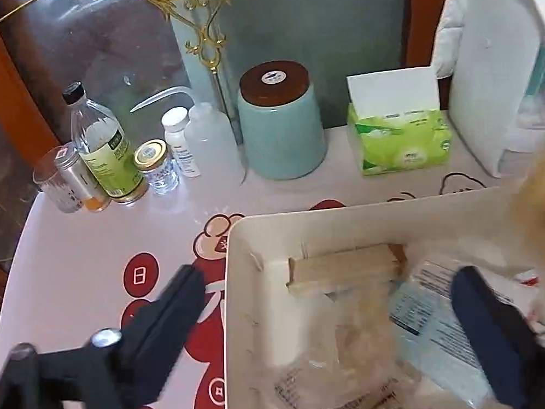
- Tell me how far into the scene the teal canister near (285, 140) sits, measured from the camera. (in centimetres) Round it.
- Maybe 42 centimetres.
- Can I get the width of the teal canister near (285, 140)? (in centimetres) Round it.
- Something like 10 centimetres.
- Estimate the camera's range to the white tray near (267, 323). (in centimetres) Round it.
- It's 33 centimetres away.
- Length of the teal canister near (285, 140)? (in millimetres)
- I'd put the teal canister near (285, 140) at 158 millimetres.
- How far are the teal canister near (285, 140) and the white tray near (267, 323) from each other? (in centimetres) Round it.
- The distance is about 22 centimetres.
